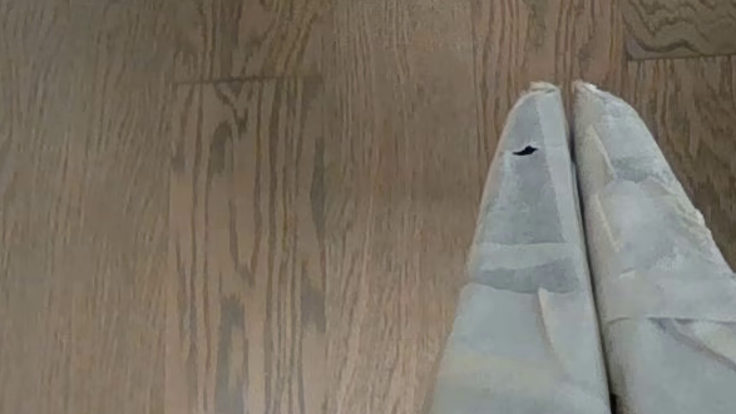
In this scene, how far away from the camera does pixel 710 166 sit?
2.098 feet

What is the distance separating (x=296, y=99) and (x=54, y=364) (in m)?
0.28

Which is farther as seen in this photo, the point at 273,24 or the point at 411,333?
the point at 273,24

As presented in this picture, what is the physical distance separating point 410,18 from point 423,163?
0.13 meters

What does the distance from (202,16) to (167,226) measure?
183 millimetres

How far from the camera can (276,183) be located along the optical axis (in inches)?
27.34

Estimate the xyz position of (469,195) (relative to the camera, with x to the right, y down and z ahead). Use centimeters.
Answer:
(8.4, -1.0, 66.6)

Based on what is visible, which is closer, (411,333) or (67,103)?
(411,333)

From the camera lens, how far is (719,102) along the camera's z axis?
0.65 m

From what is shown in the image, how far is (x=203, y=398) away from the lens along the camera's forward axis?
2.221 ft

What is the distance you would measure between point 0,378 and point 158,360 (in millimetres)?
127

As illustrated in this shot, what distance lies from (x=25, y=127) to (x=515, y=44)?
0.42 meters

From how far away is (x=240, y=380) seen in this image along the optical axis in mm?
674

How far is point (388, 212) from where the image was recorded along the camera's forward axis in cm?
67.7

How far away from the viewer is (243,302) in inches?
26.88

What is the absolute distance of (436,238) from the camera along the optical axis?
66.7 centimetres

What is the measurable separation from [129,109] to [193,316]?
18.5 cm

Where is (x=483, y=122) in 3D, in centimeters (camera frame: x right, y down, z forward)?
(9.7, -7.1, 67.5)

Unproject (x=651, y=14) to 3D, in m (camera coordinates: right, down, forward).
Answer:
(0.242, -0.165, 0.665)

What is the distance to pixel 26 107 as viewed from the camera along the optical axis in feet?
2.43
